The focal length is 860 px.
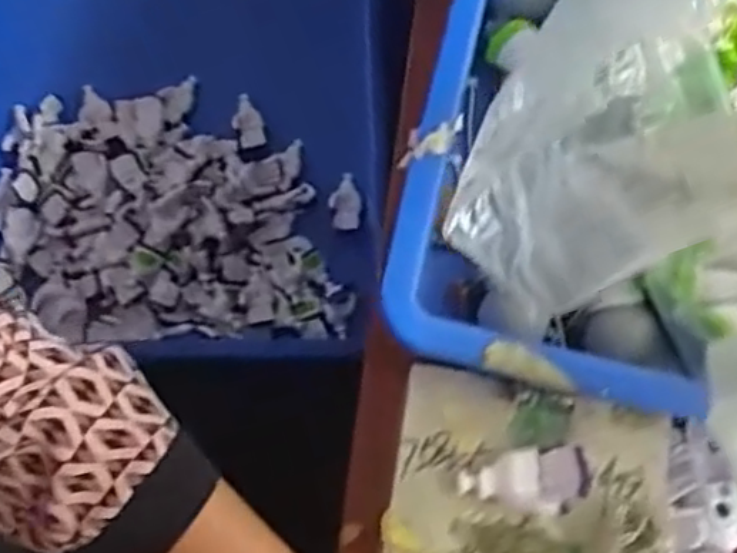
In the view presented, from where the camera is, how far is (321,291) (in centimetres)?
76.3

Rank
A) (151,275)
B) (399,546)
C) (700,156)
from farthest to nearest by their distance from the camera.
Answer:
(151,275) → (399,546) → (700,156)

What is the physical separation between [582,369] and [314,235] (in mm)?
430

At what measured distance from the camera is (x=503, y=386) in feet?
1.306

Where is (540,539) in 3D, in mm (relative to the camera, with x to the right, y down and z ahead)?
(76, 116, 384)

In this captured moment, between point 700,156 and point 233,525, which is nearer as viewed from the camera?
point 700,156

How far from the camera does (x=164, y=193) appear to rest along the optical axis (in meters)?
0.740

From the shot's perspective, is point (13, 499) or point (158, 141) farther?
point (158, 141)

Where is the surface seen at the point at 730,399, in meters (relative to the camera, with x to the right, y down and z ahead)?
(0.126, 0.043, 0.308)

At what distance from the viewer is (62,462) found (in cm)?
36.0

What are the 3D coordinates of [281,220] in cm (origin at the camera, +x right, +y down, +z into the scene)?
(-7.9, -5.1, 78.2)

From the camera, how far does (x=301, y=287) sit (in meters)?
0.763

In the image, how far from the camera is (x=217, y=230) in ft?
2.471

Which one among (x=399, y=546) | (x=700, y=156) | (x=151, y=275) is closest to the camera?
(x=700, y=156)

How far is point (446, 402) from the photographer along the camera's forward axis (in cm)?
40.4

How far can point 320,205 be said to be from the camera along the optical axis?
0.788m

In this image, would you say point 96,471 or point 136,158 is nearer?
point 96,471

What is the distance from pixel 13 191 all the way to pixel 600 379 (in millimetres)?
564

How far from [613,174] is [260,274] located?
0.453 meters

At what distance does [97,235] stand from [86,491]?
0.408 m

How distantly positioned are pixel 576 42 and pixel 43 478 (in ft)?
0.927

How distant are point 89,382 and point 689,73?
31.6cm

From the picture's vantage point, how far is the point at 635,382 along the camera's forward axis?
0.382 m
